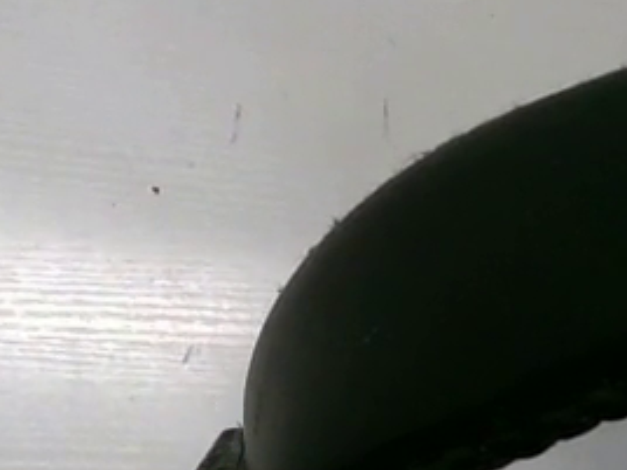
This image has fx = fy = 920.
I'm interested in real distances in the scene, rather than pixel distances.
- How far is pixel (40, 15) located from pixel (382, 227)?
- around 35.6 cm
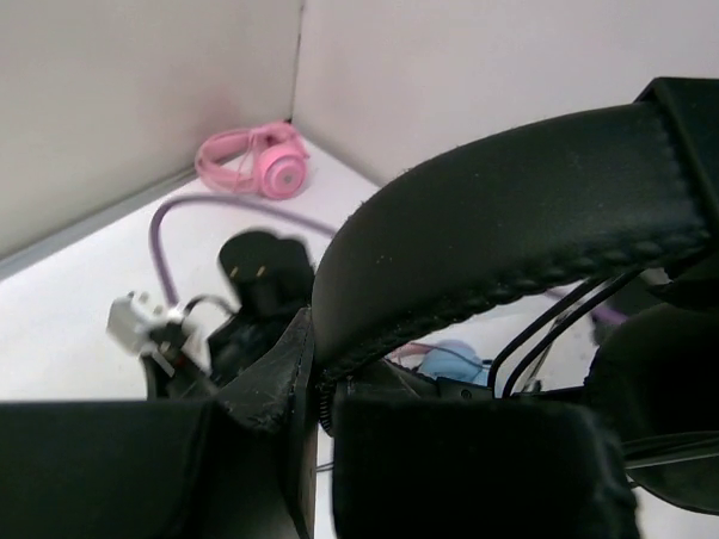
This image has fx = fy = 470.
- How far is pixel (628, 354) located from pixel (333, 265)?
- around 13.5 cm
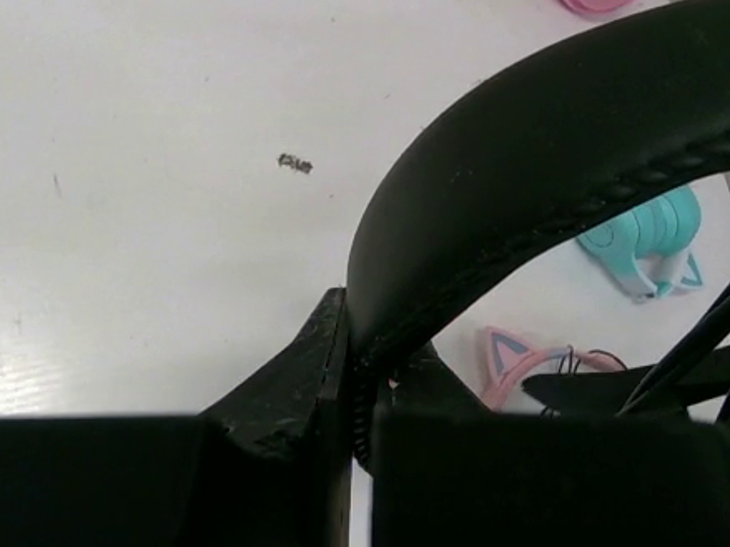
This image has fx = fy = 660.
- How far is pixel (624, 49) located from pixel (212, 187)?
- around 44.8 cm
